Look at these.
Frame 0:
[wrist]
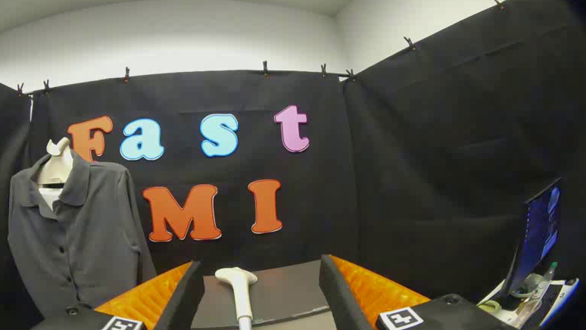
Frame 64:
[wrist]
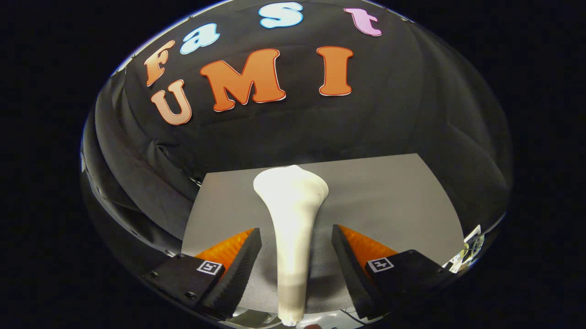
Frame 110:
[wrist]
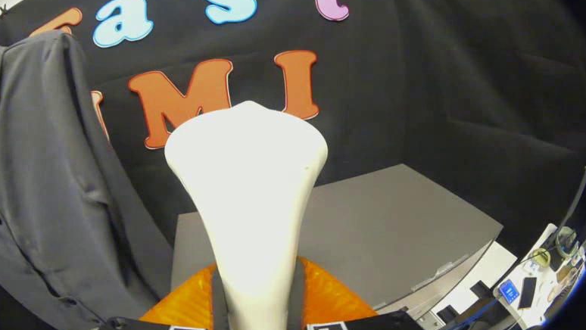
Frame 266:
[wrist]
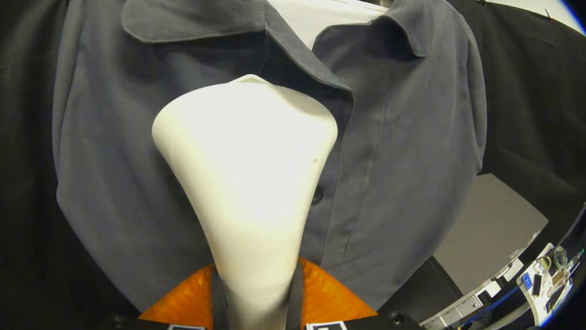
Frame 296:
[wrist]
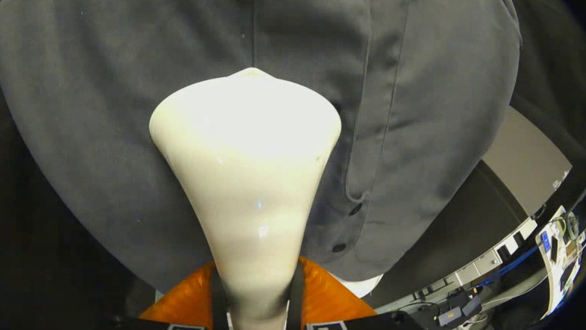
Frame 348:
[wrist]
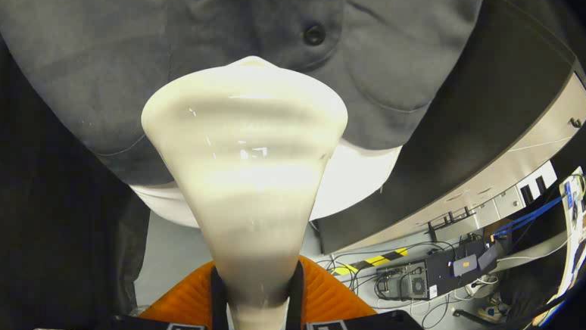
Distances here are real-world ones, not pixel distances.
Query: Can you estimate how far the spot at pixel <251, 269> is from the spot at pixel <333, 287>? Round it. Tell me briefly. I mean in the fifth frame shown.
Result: Around 4 centimeters, point to point.
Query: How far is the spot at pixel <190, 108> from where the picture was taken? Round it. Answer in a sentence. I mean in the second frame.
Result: That's 59 centimeters.
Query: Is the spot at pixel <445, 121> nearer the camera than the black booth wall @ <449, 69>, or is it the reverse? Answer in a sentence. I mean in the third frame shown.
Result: The black booth wall @ <449, 69> is closest.
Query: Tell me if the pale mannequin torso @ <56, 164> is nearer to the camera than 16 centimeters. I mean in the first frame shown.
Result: no
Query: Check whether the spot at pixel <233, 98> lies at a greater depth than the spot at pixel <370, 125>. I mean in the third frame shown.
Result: no
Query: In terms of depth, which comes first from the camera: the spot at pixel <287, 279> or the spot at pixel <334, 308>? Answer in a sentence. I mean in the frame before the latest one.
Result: It's the spot at pixel <334, 308>.
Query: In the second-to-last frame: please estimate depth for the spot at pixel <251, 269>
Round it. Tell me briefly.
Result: Estimated at 11 centimeters.
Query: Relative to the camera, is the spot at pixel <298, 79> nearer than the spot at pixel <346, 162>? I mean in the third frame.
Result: yes
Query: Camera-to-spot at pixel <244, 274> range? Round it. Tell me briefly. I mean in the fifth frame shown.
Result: Roughly 11 centimeters.
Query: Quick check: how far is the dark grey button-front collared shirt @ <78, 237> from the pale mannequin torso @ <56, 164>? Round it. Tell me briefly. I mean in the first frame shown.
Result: ~23 centimeters
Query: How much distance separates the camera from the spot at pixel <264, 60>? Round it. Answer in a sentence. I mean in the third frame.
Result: I'd say 86 centimeters.
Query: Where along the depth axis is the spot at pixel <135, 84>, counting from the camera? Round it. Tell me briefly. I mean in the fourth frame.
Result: Depth: 14 centimeters.
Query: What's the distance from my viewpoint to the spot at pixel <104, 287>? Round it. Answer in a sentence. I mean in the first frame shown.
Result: The spot at pixel <104, 287> sits about 37 centimeters away.
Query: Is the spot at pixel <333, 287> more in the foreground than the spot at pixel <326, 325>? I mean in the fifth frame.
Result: no
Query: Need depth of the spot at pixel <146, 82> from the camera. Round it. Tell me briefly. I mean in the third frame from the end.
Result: Depth: 14 centimeters.
